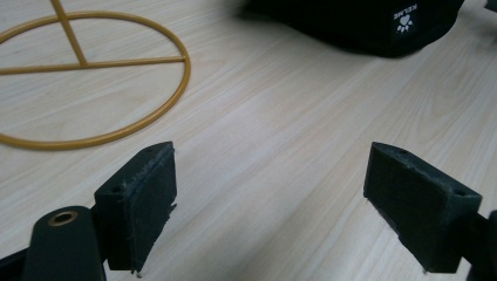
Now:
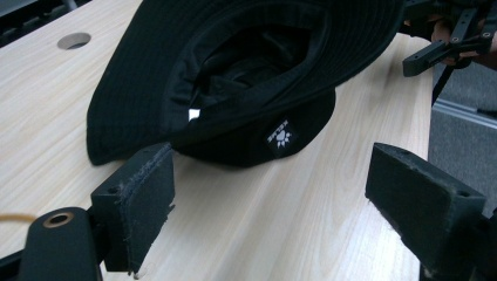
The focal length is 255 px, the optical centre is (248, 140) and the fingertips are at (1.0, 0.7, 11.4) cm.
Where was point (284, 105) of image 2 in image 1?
out of view
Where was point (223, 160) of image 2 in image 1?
[329, 37]
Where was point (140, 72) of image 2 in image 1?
out of view
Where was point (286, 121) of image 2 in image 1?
[416, 5]
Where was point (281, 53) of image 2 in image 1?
out of view
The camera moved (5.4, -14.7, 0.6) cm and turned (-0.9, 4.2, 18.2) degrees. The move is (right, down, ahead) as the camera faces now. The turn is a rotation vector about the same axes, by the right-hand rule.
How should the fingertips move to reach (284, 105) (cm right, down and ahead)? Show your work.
In image 1: out of view, so can't triangulate
Estimated depth ~ 14.1 cm
Right of the camera = (x - centre x) * depth / focal length = (284 - 248) * 14.1 / 255 = 2.0 cm
Down from the camera = (y - centre y) * depth / focal length = (105 - 140) * 14.1 / 255 = -1.9 cm
From the fingertips = (right, down, depth) - fingertips = (2.0, -1.9, 14.1) - (1.0, 0.7, 11.4) = (1.0, -2.6, 2.7) cm
Would the fingertips close on that exact spot? no
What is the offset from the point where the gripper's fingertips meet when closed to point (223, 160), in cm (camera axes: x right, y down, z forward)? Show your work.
In image 1: (329, 37)
Lens distortion: small
With the camera's turn undone = (329, 37) rotated by (0.9, -4.2, -18.2) degrees = (273, 17)
Parallax in y = 17 - 160 = -143 px
Pixels from centre = 17 - 140 = -123 px
Depth = (focal length * move down - pixels from centre * move ahead) / parallax = (255 * (-14.7) - (-123) * 0.6) / (-143) = (-3748.5 - (-73.8)) / (-143) = -3674.7 / (-143) = 25.7 cm
Right of the camera = (x - centre x) * depth / focal length = (223 - 248) * 25.7 / 255 = -2.5 cm
Down from the camera = (y - centre y) * depth / focal length = (160 - 140) * 25.7 / 255 = 2.0 cm
From the fingertips = (right, down, depth) - fingertips = (-2.5, 2.0, 25.7) - (1.0, 0.7, 11.4) = (-3.5, 1.3, 14.3) cm
Would the fingertips close on that exact spot? no
